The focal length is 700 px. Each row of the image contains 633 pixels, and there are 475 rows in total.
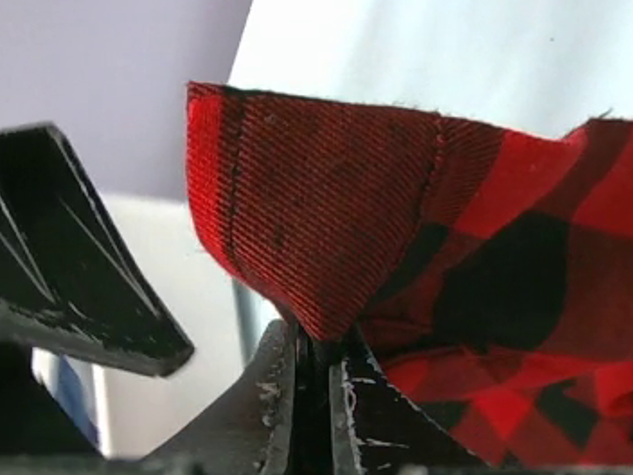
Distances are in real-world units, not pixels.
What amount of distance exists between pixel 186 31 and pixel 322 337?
2.198ft

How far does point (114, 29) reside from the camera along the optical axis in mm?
703

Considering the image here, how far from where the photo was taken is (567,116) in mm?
392

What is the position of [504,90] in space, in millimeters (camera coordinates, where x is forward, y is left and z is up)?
(431, -116, 91)

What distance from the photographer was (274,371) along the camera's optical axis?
0.112 metres

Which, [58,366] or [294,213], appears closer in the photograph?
[294,213]

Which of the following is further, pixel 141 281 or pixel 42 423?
pixel 42 423

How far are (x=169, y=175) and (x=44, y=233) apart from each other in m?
0.645

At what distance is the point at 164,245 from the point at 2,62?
23.5 cm

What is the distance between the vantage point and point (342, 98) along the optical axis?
57.5cm

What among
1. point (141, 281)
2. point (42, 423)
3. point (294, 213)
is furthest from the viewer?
point (42, 423)

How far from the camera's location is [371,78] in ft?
1.778

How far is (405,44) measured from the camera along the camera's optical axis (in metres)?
0.509

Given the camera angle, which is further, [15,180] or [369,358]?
[15,180]

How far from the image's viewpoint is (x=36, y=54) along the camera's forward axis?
685mm

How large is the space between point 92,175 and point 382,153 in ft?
2.369

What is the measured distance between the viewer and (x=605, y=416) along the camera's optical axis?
0.355 m

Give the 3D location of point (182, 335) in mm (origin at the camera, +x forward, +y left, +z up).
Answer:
(187, 36, -26)

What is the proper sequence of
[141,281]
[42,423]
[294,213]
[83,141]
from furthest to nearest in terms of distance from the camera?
[83,141], [42,423], [141,281], [294,213]

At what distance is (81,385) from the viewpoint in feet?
2.444

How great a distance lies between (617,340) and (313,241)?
12.9cm

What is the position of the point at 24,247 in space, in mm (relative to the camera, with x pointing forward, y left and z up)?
(190, 80, -3)

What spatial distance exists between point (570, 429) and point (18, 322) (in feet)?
1.008
